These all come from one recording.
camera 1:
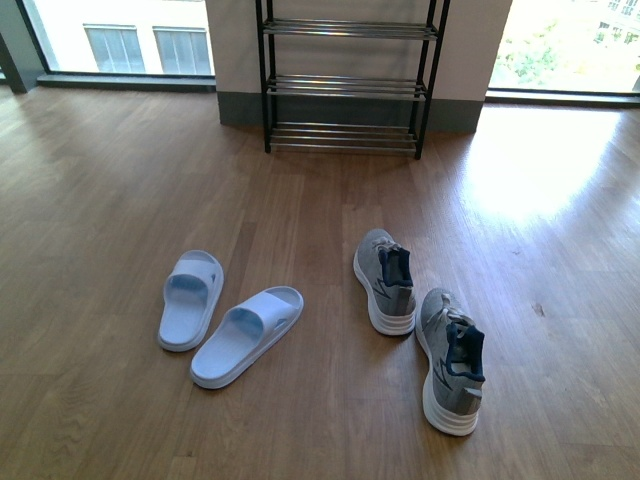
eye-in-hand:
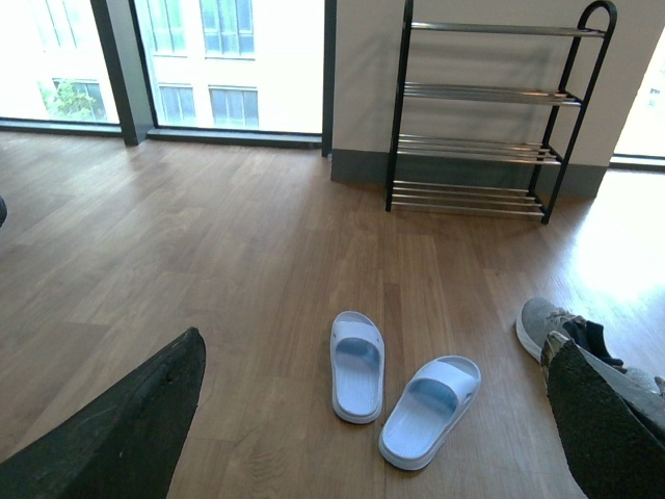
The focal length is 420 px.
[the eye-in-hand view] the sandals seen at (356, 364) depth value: 700 mm
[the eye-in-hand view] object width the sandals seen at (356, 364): 87 mm
